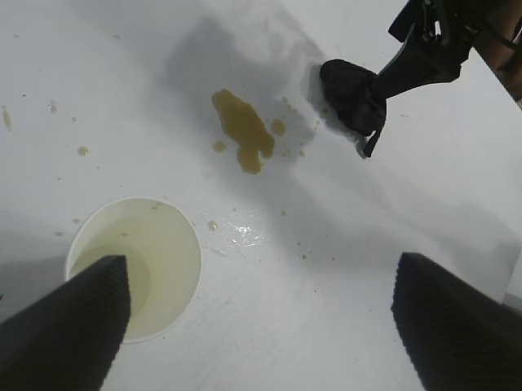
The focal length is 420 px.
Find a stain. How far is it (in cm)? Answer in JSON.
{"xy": [241, 122], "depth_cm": 39.3}
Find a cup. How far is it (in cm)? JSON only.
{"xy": [145, 230], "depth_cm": 26.3}
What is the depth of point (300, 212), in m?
0.39
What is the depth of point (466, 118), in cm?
60.0
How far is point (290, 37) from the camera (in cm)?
46.9
